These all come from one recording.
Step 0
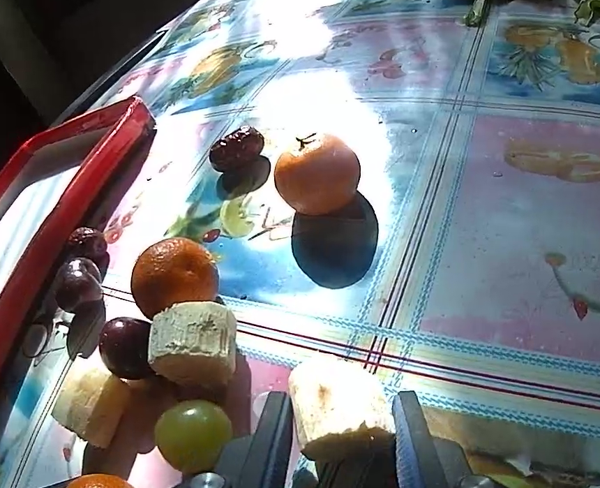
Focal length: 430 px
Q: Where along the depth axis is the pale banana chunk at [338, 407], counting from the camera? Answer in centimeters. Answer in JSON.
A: {"result_cm": 10.5}
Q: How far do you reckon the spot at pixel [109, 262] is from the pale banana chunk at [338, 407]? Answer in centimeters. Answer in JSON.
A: {"result_cm": 17.5}
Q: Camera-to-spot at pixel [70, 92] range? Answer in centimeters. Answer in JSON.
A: {"result_cm": 174.5}
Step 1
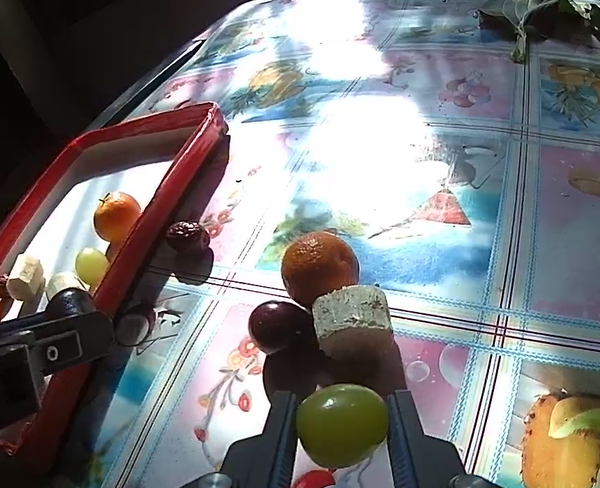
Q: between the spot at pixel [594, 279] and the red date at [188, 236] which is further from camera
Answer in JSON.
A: {"result": "red date at [188, 236]"}
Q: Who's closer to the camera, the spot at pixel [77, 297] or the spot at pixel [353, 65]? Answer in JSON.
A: {"result": "spot at pixel [77, 297]"}
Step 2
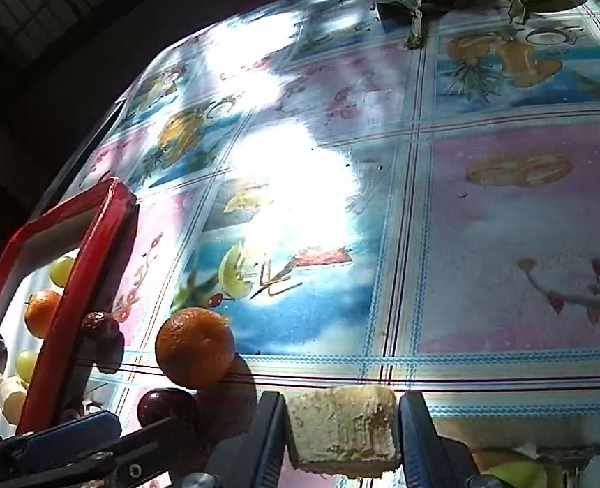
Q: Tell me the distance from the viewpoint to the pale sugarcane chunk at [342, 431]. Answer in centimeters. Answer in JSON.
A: {"result_cm": 10.1}
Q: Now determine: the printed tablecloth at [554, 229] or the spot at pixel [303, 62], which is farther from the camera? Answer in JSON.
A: {"result": "spot at pixel [303, 62]"}
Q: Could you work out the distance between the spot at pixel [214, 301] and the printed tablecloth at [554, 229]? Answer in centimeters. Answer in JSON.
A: {"result_cm": 16.9}
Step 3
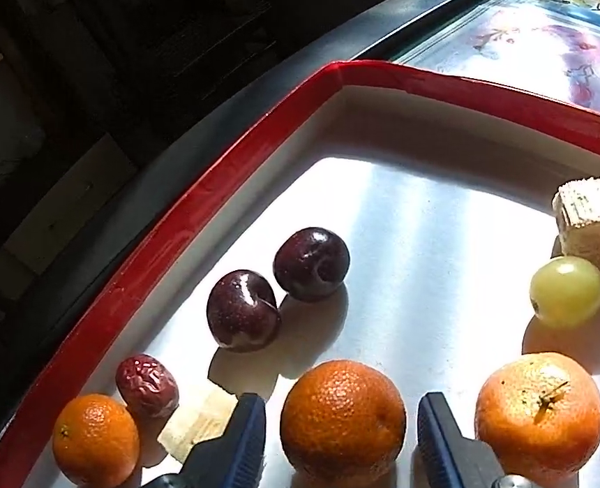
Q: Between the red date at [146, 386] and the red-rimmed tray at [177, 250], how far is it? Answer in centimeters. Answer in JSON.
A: {"result_cm": 6.3}
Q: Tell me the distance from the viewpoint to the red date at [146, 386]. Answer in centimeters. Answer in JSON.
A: {"result_cm": 14.2}
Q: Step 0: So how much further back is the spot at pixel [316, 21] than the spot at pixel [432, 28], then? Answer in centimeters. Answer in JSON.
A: {"result_cm": 8.6}
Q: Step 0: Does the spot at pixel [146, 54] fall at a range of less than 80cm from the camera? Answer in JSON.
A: {"result": true}
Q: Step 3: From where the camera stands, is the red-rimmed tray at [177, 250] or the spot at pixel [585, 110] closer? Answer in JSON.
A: {"result": "spot at pixel [585, 110]"}
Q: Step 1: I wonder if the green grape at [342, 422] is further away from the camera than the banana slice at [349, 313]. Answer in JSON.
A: {"result": false}
